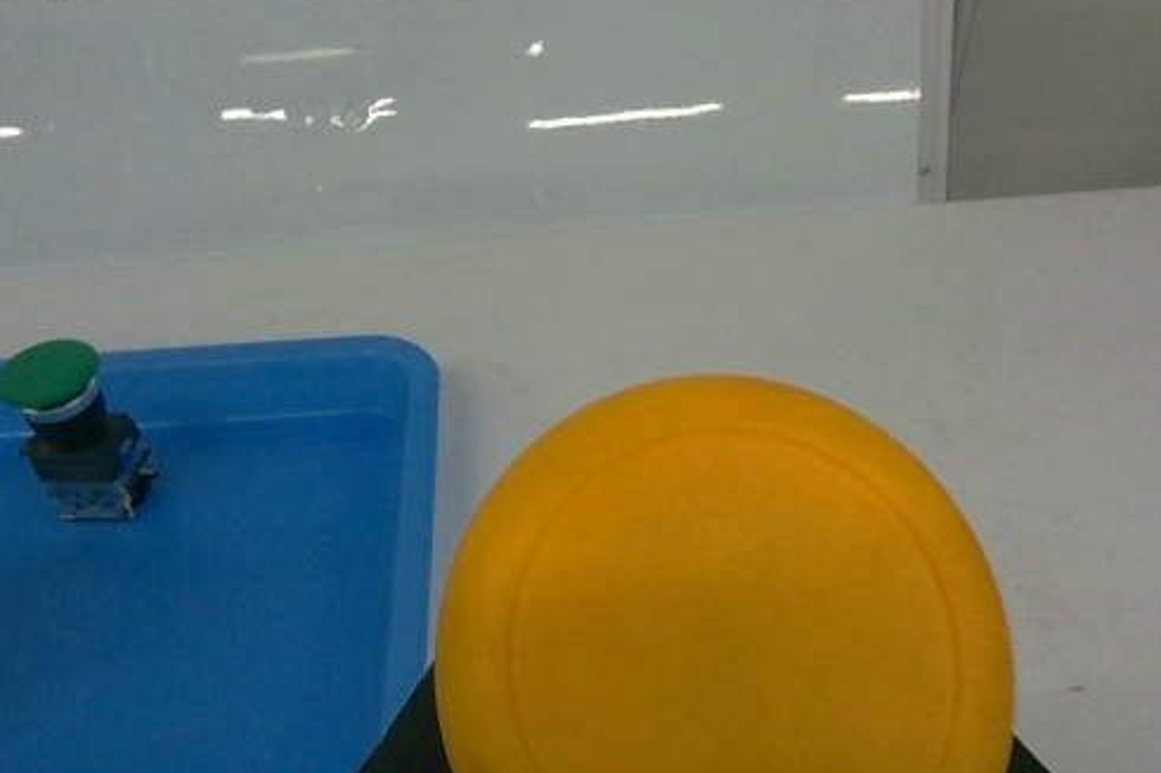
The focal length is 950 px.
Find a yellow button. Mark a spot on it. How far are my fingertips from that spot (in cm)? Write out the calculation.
Where the fingertips would meet: pixel (668, 579), depth ≈ 10.1 cm
Yellow button: pixel (729, 632), depth ≈ 6.5 cm
Ahead = object depth − fingertip depth = 6.5 − 10.1 = -3.6 cm
Right of the fingertips ≈ 0.1 cm
Down from the fingertips ≈ -0.5 cm
Straight-line distance = √(ahead² + right² + down²) = √((-3.6)² + 0.1² + (-0.5)²) = 3.6 cm
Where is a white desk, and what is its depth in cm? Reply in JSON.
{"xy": [1136, 391], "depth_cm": 47.2}
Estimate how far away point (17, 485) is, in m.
0.426
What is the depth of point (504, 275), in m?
0.557
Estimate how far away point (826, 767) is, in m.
0.062
